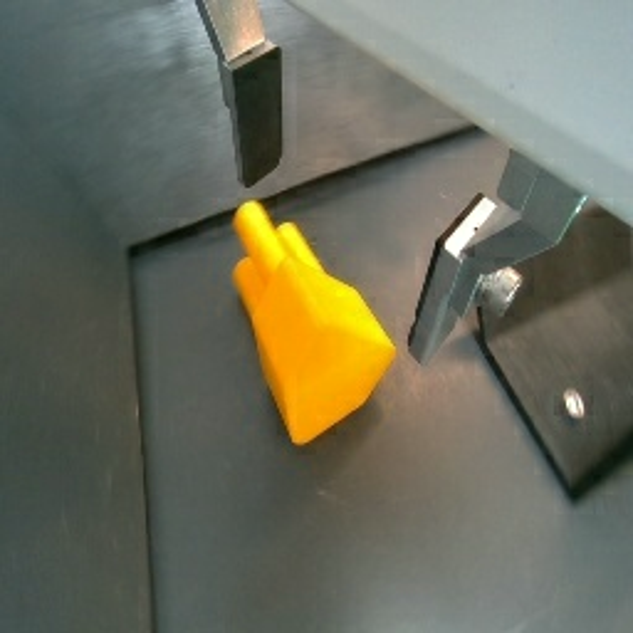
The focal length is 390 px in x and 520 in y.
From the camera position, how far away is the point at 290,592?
0.599 ft

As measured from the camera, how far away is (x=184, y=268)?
282 mm

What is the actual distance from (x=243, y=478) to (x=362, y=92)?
0.239 m

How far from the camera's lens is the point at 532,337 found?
0.771 ft

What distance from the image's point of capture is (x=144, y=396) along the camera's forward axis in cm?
23.5

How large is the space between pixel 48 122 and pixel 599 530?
37.6 centimetres

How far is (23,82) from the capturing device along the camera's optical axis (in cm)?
25.7

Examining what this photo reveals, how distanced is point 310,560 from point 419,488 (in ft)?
0.206

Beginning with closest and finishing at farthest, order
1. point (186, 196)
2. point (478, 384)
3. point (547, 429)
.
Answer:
point (547, 429) → point (478, 384) → point (186, 196)

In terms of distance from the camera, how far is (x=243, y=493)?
0.674ft

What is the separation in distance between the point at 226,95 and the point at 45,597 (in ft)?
0.533

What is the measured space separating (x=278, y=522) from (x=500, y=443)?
125 mm

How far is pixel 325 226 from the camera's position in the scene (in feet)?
0.974

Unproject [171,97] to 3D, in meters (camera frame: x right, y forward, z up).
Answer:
(-0.099, 0.279, 0.120)

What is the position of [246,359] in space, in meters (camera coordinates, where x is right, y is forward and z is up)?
(-0.040, 0.244, -0.019)

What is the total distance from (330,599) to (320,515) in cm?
3.0

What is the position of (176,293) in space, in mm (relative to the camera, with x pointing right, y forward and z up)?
(-93, 272, 14)

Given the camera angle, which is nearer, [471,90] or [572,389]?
[471,90]

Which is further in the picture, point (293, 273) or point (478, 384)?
point (478, 384)

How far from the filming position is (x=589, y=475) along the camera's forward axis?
0.197m

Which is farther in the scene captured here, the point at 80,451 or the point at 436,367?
the point at 436,367

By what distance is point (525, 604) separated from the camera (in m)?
0.176

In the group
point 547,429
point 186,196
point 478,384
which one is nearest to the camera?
point 547,429
